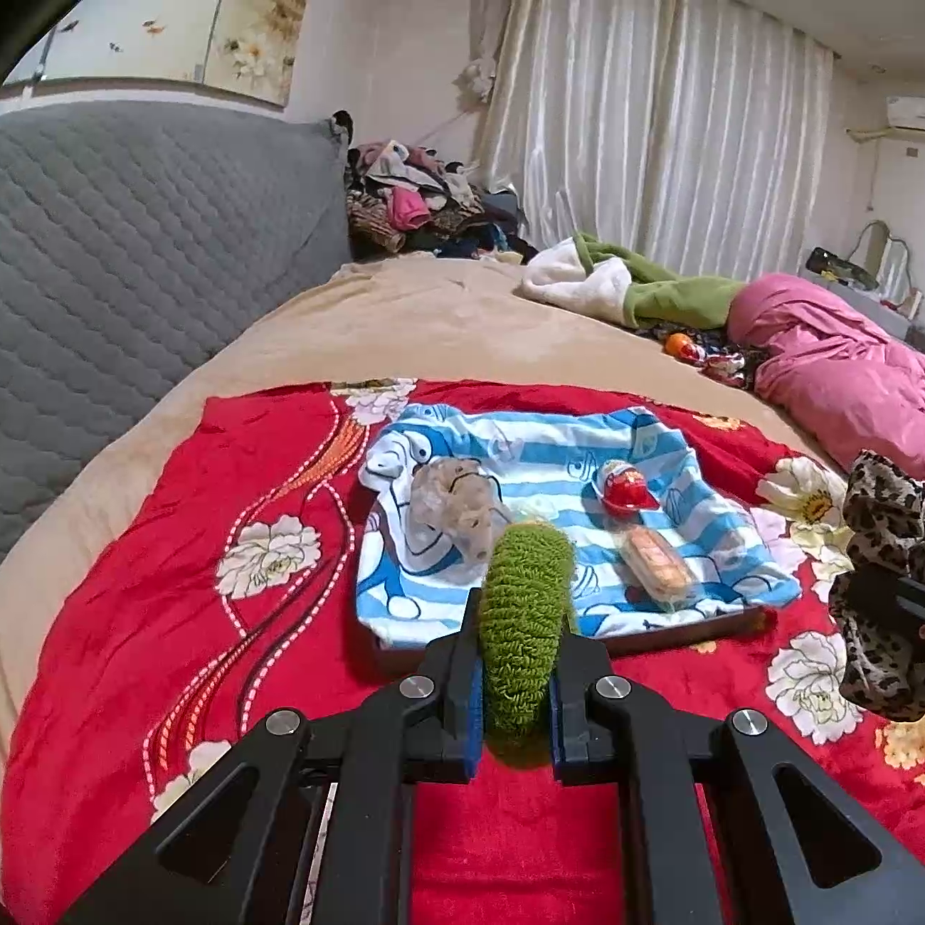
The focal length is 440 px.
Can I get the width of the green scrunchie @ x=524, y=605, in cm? 1.7 centimetres
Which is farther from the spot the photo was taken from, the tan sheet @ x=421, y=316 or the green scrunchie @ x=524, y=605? the tan sheet
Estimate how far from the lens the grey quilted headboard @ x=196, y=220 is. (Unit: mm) 568 millimetres
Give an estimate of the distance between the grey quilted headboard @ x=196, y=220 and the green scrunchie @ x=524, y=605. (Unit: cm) 96.9 centimetres
